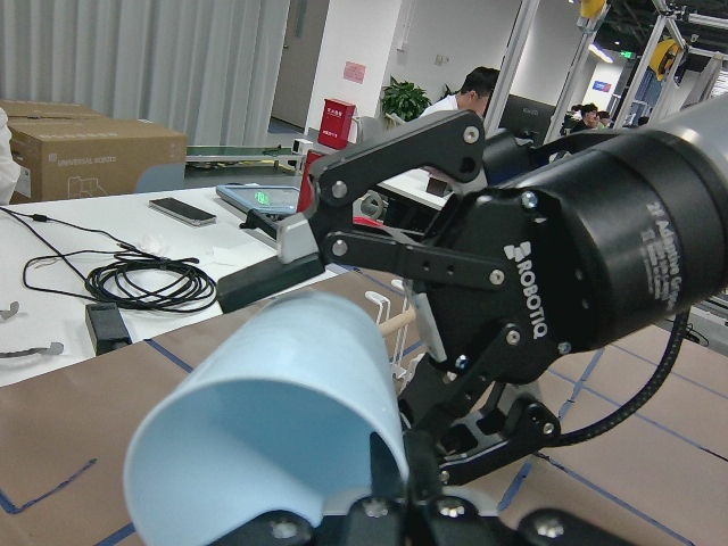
| farther of point column 331, row 176 and point column 577, row 345 | point column 577, row 345 |
| cup (x, y) | column 274, row 398 |
